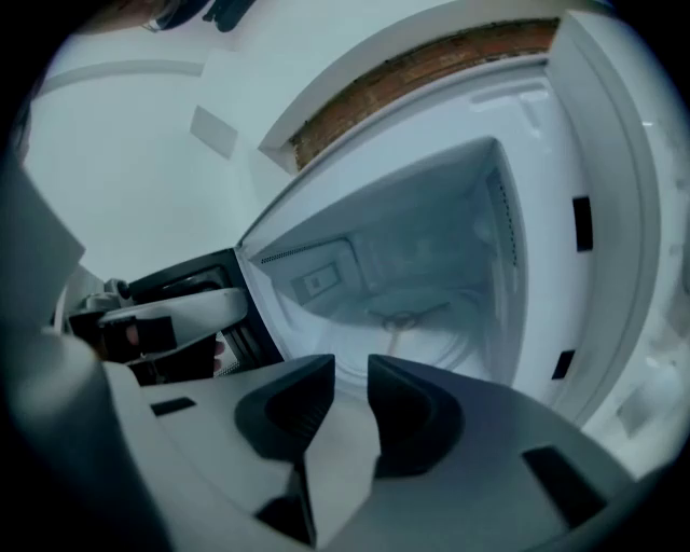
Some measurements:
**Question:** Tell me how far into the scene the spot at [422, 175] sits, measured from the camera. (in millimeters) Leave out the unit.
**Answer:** 84

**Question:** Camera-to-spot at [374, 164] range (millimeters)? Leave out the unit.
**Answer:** 76

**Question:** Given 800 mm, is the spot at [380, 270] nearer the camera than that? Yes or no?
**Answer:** Yes.

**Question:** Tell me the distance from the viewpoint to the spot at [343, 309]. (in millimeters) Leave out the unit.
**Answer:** 364

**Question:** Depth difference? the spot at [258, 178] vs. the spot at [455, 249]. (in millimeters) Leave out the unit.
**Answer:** 180

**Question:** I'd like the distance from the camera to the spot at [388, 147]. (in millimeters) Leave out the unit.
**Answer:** 68

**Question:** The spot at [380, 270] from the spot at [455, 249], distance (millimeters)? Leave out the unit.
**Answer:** 184

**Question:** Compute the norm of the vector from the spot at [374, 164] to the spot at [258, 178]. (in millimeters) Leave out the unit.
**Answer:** 582

